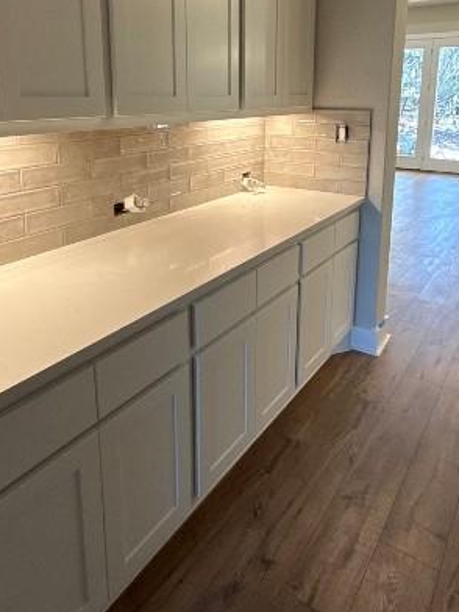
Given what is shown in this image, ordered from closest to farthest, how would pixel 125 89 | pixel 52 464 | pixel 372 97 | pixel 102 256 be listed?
pixel 52 464, pixel 125 89, pixel 102 256, pixel 372 97

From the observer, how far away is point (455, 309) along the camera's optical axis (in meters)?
3.48

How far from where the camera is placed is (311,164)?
2.69 metres

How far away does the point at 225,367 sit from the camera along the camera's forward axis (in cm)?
179

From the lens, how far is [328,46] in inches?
94.3

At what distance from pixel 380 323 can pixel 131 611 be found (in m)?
1.92

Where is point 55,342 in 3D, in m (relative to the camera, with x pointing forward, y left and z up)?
(1.20, 0.42, -0.07)

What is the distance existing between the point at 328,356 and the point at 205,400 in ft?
4.21

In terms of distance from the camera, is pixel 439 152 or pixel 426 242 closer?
pixel 426 242

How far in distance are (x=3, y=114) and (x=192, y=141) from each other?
4.03 ft

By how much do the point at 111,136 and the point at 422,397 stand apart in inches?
79.0

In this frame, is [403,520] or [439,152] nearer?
[403,520]

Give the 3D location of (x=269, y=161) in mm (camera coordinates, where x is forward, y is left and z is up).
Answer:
(2835, -245, 912)

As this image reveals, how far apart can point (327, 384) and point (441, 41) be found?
716cm

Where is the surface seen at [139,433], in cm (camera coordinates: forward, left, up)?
(147, 26, -33)

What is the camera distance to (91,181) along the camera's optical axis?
1.81m

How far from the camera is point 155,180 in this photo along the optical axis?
2111 millimetres

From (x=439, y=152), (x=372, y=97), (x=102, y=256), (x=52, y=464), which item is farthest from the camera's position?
(x=439, y=152)

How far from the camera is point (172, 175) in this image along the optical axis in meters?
2.20

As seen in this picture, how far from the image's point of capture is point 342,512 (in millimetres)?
2017

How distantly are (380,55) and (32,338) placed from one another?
2.16 metres

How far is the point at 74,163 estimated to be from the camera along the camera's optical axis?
1709mm
